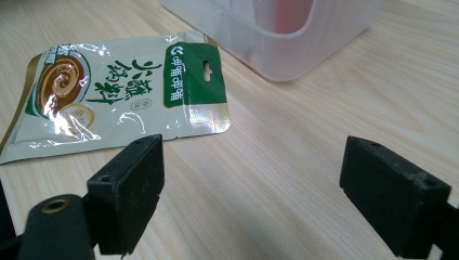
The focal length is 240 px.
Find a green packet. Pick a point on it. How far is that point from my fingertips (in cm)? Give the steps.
Where the fingertips would meet: at (247, 143), depth ≈ 11.2 cm
Green packet: at (123, 91), depth ≈ 19.6 cm
Forward = object depth - fingertip depth = 19.6 - 11.2 = 8.4 cm
Right of the fingertips ≈ -9.7 cm
Down from the fingertips ≈ -3.9 cm
Distance = √(forward² + right² + down²) = √(8.4² + (-9.7)² + (-3.9)²) = 13.4 cm
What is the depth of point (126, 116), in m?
0.184
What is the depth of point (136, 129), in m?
0.178
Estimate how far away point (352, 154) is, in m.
0.087
